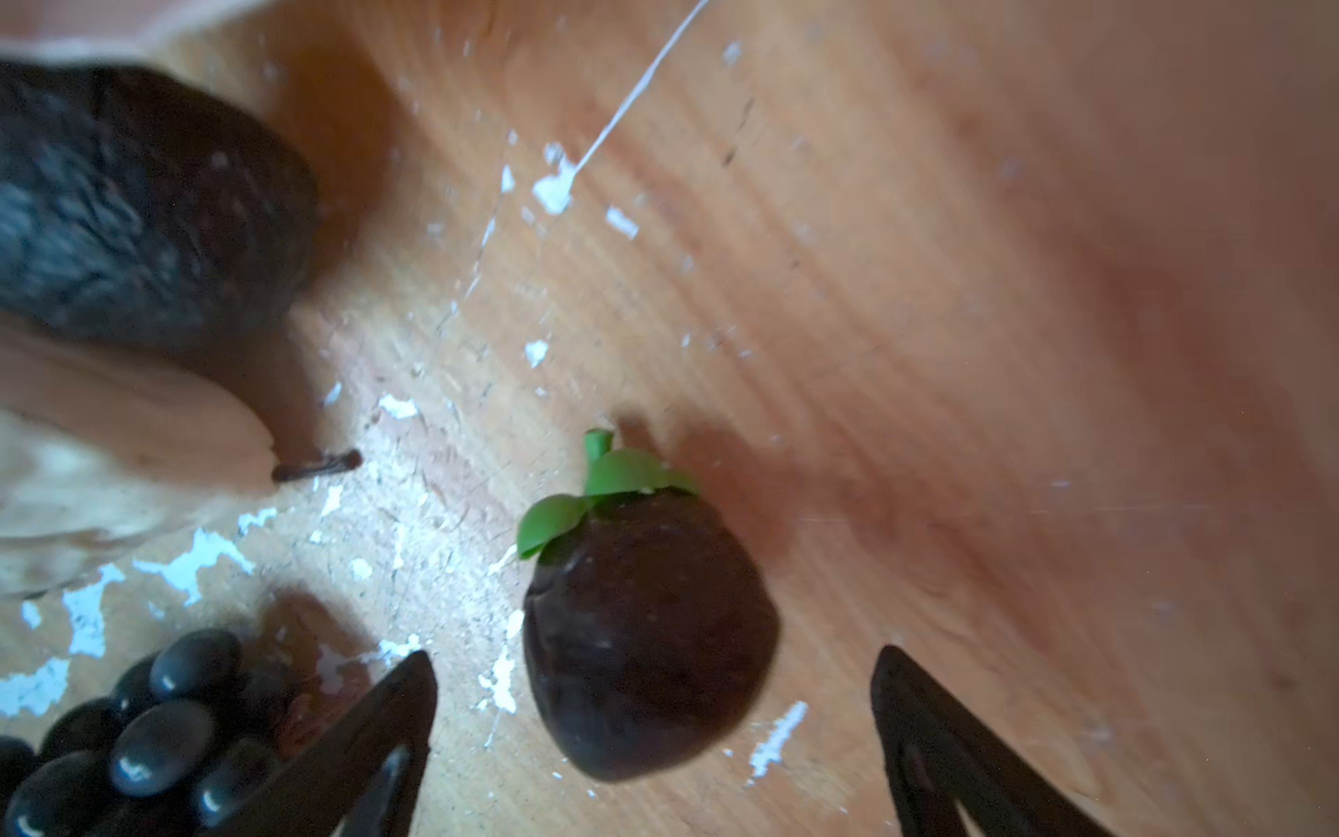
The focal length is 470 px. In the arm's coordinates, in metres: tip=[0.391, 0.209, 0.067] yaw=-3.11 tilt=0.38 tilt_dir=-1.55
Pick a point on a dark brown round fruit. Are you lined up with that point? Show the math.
Dark brown round fruit: pixel (648, 697)
Where the gripper would land: (658, 675)
Offset right in the picture ≈ -0.002 m
Offset up in the picture ≈ 0.002 m
Picture right, in the arm's axes = (cos(yaw), sin(yaw)) = (cos(-3.11), sin(-3.11)) = (-1.000, -0.032)
Picture up, in the arm's axes = (-sin(yaw), cos(yaw)) = (0.032, -1.000)
Move = offset right * picture right + offset up * picture up = -0.002 * (-1.000, -0.032) + 0.002 * (0.032, -1.000) = (0.002, -0.002) m
Target = tip + move = (0.391, 0.209) + (0.002, -0.002) = (0.393, 0.207) m
Length of the move = sqrt(0.002^2 + (-0.002)^2) = 0.003 m
Lined up (within 0.02 m)? 0.003 < 0.02, so yes
